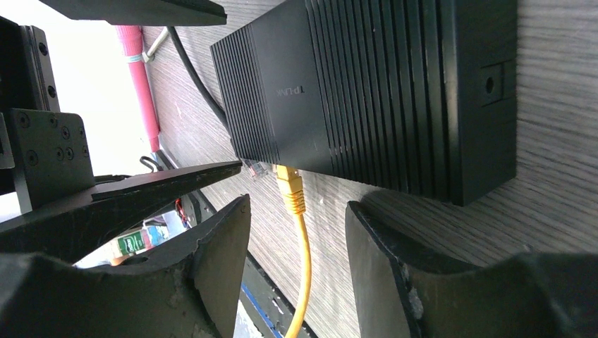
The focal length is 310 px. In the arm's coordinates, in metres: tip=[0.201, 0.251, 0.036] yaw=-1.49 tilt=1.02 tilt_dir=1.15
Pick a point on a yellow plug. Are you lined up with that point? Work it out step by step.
Yellow plug: pixel (290, 186)
Going straight down, the gripper lands at: (332, 190)
Error right in the picture ≈ -0.016 m
Error up in the picture ≈ -0.001 m
Picture right, in the arm's axes = (cos(yaw), sin(yaw)) = (cos(-1.49), sin(-1.49)) = (0.081, -0.997)
Picture up, in the arm's axes = (-sin(yaw), cos(yaw)) = (0.997, 0.081)
Move = error right × picture right + error up × picture up = -0.016 × (0.081, -0.997) + (-0.001) × (0.997, 0.081) = (-0.002, 0.016) m
Target = tip + move = (0.201, 0.251) + (-0.002, 0.016) = (0.199, 0.267) m
Distance to move = √((-0.002)² + 0.016²) = 0.016 m
Lined up (within 0.02 m)? 0.016 < 0.02, so yes
